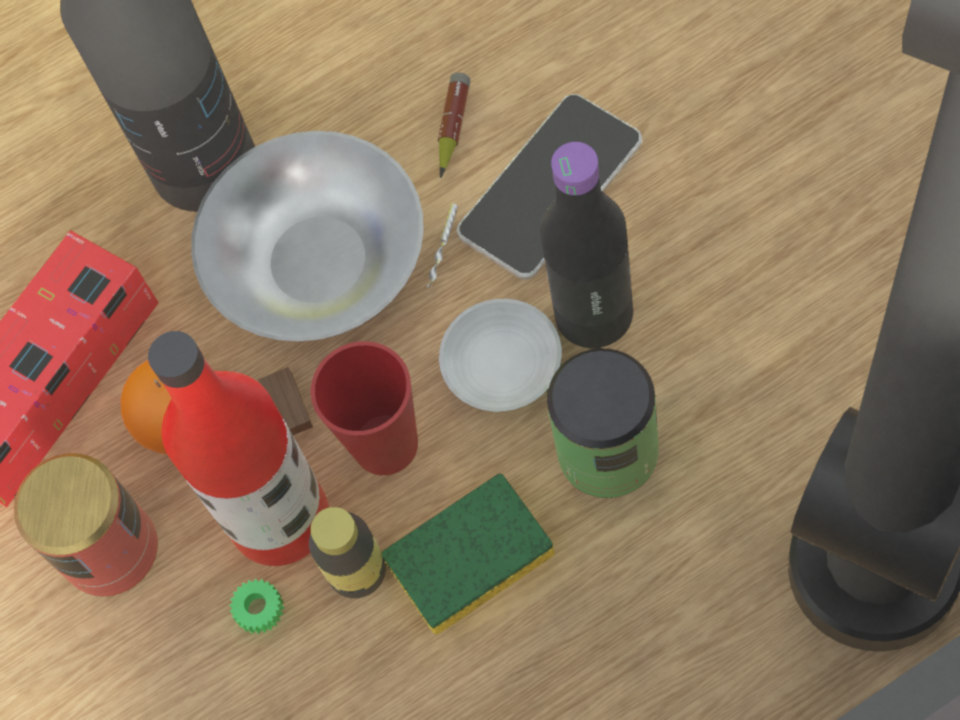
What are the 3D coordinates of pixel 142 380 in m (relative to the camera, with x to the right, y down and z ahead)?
(-0.246, 0.015, 1.355)

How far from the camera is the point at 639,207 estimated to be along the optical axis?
1.442 metres

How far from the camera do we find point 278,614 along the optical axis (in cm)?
133.8

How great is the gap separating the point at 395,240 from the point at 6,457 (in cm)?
33.4

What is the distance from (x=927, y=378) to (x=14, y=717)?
28.28 inches

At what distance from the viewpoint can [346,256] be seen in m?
1.449

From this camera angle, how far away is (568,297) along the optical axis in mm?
1325

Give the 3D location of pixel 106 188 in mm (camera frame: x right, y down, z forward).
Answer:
(-302, -139, 1502)

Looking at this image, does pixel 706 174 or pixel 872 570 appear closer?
pixel 872 570

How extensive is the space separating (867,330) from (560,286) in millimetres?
242

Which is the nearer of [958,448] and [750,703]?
[958,448]

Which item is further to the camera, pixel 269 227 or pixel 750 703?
pixel 269 227

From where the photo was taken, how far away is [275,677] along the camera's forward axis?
4.345 feet

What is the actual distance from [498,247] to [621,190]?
0.108 meters

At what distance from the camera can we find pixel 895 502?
1.099 metres

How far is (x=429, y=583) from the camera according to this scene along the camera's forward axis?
1.313 meters

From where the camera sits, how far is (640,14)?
4.961ft
